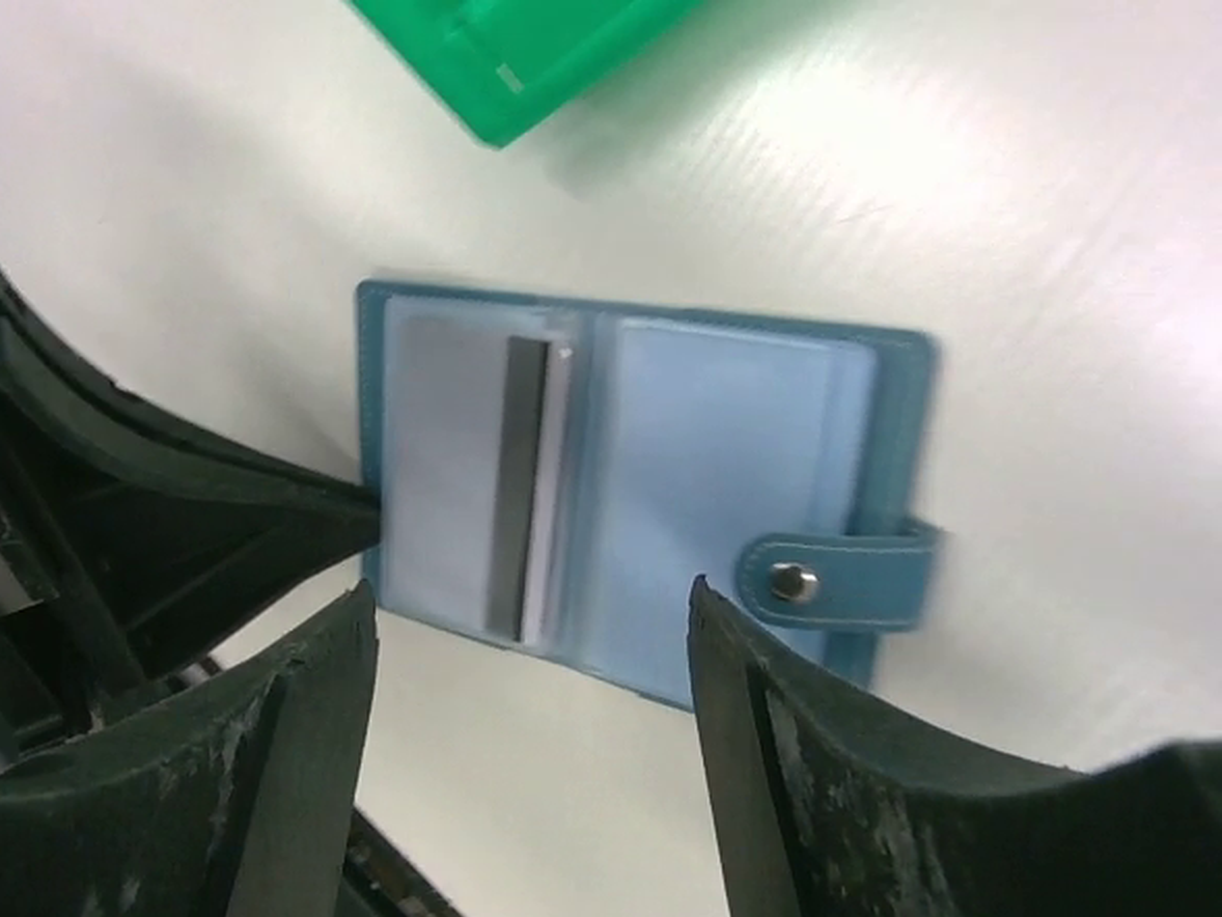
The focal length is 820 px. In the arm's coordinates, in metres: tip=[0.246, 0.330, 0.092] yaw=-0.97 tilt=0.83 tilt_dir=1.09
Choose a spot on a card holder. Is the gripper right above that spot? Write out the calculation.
Card holder: pixel (573, 457)
Going straight down, the gripper lands at: (672, 532)
Error right in the image ≈ -0.028 m
Error up in the image ≈ 0.019 m
Image right, in the arm's axes = (cos(yaw), sin(yaw)) = (cos(-0.97), sin(-0.97)) = (0.565, -0.825)
Image up, in the arm's axes = (-sin(yaw), cos(yaw)) = (0.825, 0.565)
Move = error right × image right + error up × image up = -0.028 × (0.565, -0.825) + 0.019 × (0.825, 0.565) = (0.000, 0.034) m
New position = tip + move = (0.246, 0.330) + (0.000, 0.034) = (0.246, 0.364) m
Distance to move = √(0.000² + 0.034²) = 0.034 m
Lined up (within 0.02 m)? 0.034 ≥ 0.02, so no
